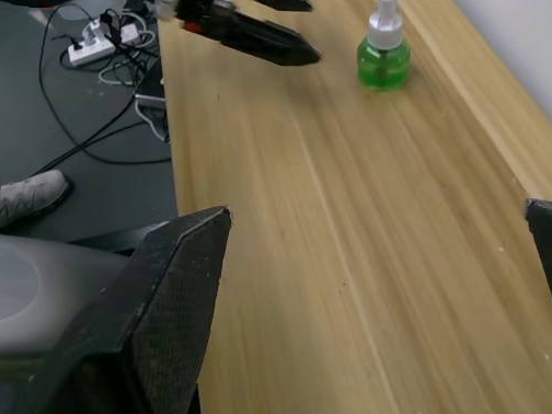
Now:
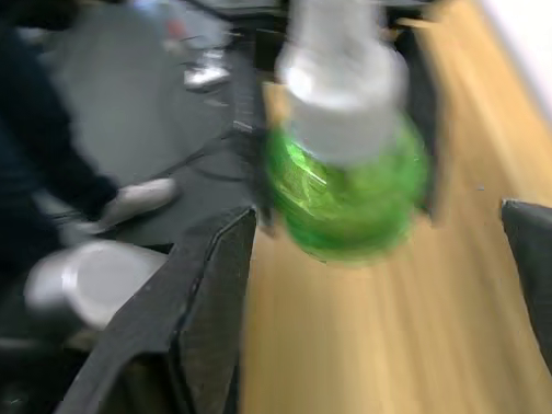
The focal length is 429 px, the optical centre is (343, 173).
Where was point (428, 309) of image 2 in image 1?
[397, 262]
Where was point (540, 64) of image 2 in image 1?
out of view
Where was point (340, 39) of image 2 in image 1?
moved
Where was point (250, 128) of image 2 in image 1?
moved
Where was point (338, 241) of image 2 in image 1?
moved
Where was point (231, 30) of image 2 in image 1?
moved
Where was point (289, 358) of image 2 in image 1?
[241, 346]
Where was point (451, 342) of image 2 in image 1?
[429, 294]
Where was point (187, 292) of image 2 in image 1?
on the gripper
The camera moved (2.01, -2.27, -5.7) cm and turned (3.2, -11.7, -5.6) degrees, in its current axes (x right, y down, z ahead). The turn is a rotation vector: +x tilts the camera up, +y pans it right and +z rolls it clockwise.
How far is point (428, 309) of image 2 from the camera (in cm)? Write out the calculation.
Same point in image 1: (397, 262)
Lens distortion: small
With the camera's turn undone = (397, 262) rotated by (-3.2, 11.7, 5.6) degrees = (480, 302)
Disparity in x = 480 − 428 = 52 px
Pixels from centre = 480 − 343 = 137 px
Depth = (focal length × move right − pixels from centre × move ahead) ÷ disparity = (429 × 2.01 − 137 × (-5.7)) ÷ 52 = (862.29 − (-780.9)) ÷ 52 = 1643.19 ÷ 52 = 31.6 cm
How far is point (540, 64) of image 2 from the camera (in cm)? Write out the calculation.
Same point in image 1: out of view, so can't triangulate
Depth by eye ≈ 46.0 cm
